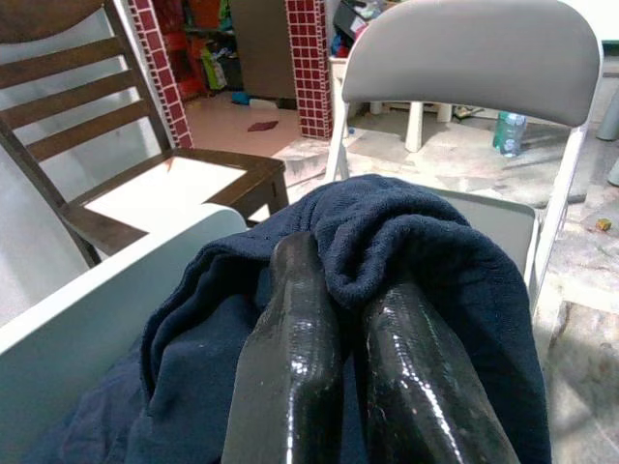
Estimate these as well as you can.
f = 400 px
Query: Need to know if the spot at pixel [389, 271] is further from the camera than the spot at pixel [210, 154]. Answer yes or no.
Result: No.
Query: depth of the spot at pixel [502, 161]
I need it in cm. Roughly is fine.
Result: 171 cm.
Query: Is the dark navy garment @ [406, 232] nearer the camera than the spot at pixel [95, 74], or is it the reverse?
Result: The dark navy garment @ [406, 232].
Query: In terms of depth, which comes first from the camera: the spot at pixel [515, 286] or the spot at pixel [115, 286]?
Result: The spot at pixel [515, 286].
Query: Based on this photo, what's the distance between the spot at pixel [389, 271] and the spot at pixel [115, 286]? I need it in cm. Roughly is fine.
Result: 32 cm.
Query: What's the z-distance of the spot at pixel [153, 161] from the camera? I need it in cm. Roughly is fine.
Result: 106 cm.
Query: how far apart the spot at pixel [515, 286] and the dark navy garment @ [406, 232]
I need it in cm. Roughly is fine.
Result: 4 cm.
